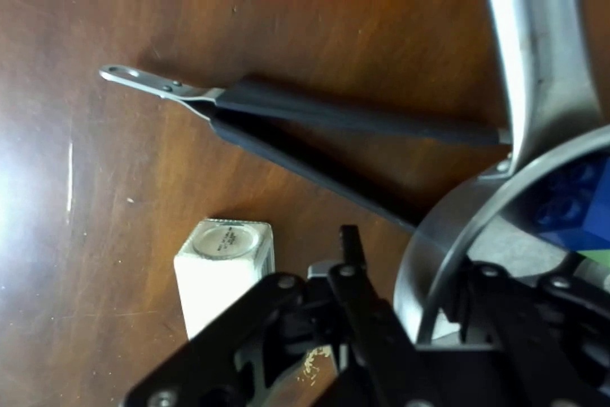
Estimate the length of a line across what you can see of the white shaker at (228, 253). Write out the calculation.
Real span: about 5.6 cm
Endpoints: (179, 293), (266, 223)
Apparent span = sqrt((266 - 179)^2 + (293 - 223)^2) = 112 px
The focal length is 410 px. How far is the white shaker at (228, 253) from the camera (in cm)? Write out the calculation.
Distance = focal length * real span / apparent span = 410 * 5.6 / 112 = 20.5 cm
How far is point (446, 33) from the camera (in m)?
0.17
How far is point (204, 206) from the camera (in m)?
0.23
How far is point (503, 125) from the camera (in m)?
0.19
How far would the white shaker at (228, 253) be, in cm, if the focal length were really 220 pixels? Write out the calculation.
Distance = focal length * real span / apparent span = 220 * 5.6 / 112 = 11.0 cm
